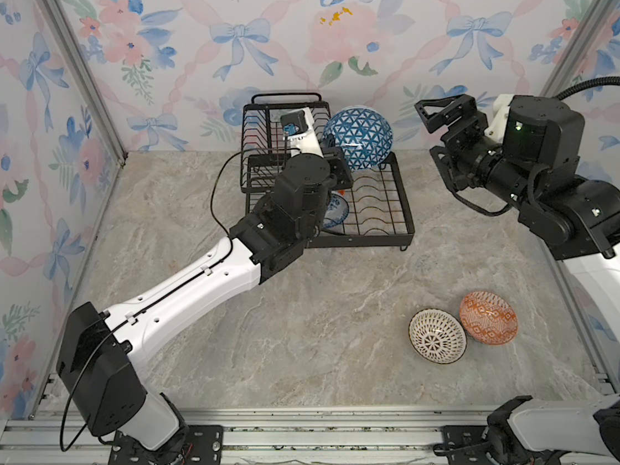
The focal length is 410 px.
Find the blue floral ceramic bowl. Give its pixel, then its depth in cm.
(336, 210), 105.2 cm
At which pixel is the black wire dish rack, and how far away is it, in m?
(379, 213), 1.086 m
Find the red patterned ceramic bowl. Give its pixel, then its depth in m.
(490, 318), 0.900 m
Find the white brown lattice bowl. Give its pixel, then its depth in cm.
(435, 335), 87.5 cm
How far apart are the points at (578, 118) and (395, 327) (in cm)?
61.3
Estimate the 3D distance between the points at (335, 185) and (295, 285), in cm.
39.2
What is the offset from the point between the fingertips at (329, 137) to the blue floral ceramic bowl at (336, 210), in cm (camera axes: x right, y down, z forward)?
4.8, 13.8, 34.2
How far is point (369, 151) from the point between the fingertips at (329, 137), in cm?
7.4
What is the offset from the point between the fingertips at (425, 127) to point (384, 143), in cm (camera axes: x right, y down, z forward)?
-5.0, 1.7, 6.0
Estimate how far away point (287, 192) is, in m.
0.502
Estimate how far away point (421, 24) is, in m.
0.962
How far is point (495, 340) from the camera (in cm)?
86.1
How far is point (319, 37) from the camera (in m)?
0.980
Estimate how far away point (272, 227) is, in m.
0.551
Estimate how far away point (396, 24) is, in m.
0.955
